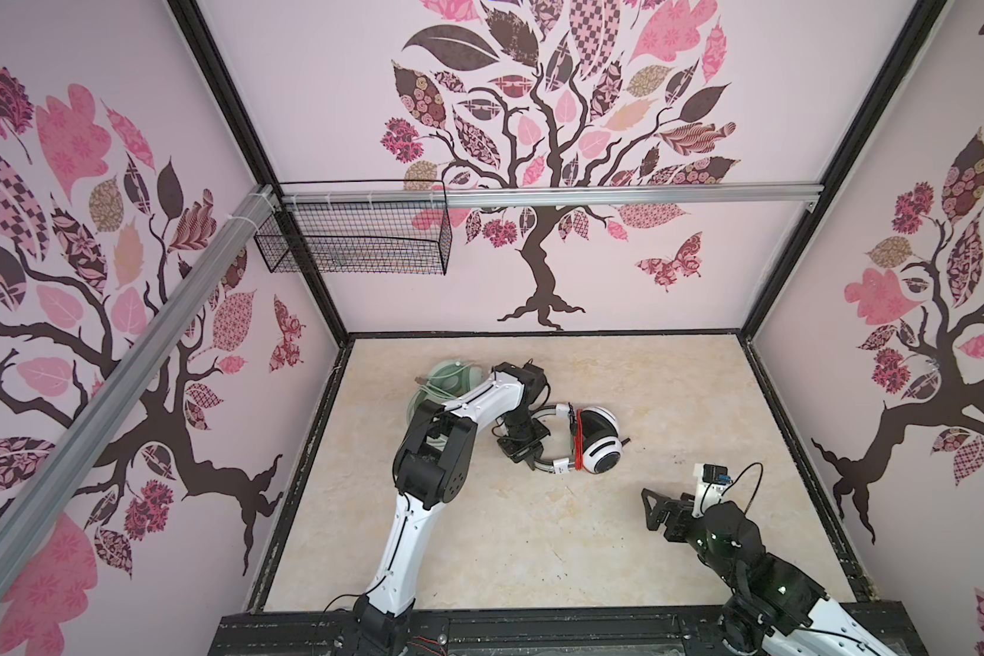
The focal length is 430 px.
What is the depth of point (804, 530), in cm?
88.9
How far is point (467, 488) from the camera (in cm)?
94.4
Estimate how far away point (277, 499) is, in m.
0.962
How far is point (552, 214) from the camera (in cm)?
100.3
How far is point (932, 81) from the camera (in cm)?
73.7
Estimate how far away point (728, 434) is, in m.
1.021
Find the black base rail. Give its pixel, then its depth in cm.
(262, 640), 76.8 cm
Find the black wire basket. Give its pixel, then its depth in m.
(416, 238), 0.810 m
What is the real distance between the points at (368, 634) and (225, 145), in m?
0.898
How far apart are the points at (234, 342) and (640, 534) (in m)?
0.887
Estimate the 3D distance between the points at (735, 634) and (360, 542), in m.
0.698
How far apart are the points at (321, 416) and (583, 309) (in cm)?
77.0
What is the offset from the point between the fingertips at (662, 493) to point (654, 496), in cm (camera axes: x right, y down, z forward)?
-3.6, -1.4, -6.9
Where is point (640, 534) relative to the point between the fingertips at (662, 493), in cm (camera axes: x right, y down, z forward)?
-2.6, 10.0, 6.0
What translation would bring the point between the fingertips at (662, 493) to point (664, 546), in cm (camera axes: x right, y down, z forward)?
1.7, 11.9, 4.2
